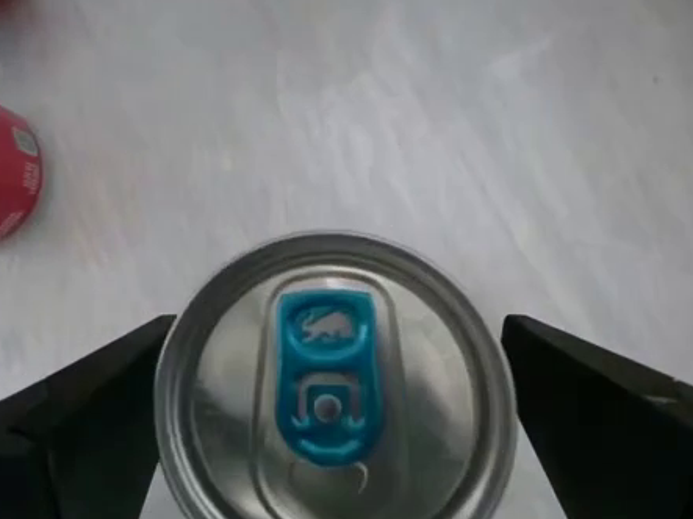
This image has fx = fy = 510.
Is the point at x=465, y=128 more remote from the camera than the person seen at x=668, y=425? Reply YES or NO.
I can't see the person here.
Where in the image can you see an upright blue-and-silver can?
x=333, y=390
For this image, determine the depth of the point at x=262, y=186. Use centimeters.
21.7 cm.
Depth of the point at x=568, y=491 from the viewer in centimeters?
9.2 cm.
